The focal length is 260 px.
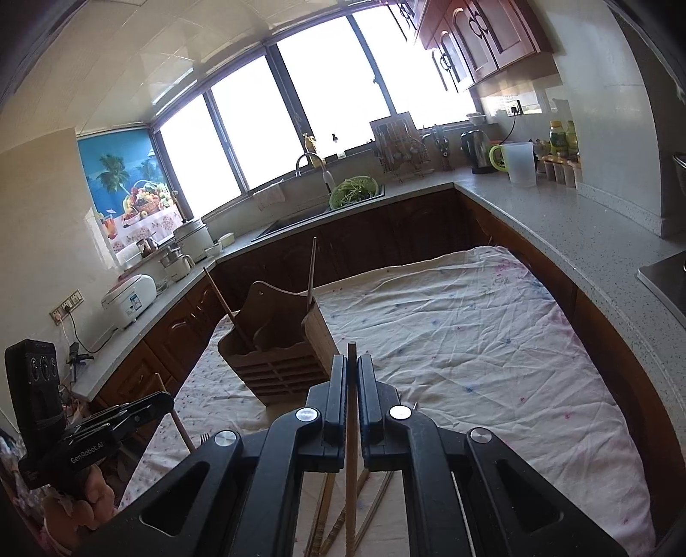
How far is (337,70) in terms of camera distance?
141.9 cm

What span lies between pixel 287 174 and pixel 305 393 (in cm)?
191.1

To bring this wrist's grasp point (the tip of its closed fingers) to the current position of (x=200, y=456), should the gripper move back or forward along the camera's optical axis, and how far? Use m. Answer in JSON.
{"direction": "back", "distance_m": 0.075}

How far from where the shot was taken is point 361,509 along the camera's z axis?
0.214m

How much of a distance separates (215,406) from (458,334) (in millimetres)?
458

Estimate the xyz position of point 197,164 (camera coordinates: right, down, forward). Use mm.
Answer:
(-1355, -1163, 1883)

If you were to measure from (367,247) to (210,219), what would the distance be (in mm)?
1474

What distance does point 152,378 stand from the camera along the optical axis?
35.66 inches

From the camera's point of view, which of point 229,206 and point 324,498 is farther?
point 229,206

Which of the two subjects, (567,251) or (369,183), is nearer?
(567,251)

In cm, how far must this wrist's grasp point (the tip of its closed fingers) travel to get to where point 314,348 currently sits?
20.1

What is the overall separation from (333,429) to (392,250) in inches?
51.66

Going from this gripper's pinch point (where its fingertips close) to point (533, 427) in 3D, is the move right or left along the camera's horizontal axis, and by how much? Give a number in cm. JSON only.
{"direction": "right", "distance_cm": 20.5}

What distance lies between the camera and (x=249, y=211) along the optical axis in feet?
6.173

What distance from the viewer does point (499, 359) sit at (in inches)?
12.43

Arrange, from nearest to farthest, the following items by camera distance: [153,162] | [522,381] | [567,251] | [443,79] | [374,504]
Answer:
1. [374,504]
2. [522,381]
3. [567,251]
4. [443,79]
5. [153,162]

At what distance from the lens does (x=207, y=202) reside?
6.798ft

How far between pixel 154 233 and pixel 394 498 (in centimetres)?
233.1

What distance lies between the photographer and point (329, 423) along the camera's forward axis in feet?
0.249

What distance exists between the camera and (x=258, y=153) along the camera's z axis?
5.995 ft

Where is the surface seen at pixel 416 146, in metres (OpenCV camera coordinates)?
(0.400, -0.873, 1.349)

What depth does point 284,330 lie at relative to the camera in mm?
375

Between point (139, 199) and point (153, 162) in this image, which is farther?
point (153, 162)

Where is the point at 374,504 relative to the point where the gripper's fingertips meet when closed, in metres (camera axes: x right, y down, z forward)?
(0.027, 0.188, 0.087)

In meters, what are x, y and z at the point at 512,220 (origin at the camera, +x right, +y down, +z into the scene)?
(0.413, -0.185, 0.553)

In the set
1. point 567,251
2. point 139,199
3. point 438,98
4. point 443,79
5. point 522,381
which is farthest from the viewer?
point 139,199

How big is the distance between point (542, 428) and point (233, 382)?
0.527 meters
